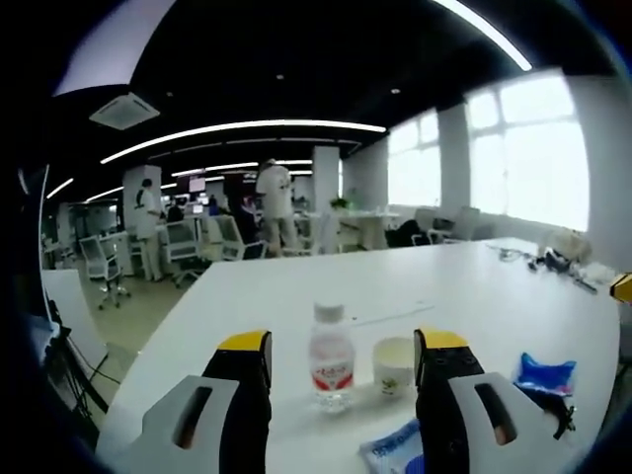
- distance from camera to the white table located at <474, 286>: 601 millimeters.
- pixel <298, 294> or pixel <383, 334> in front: Pixel <383, 334>.
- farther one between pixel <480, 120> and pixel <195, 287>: Pixel <480, 120>.
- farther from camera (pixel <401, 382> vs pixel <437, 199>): Pixel <437, 199>.
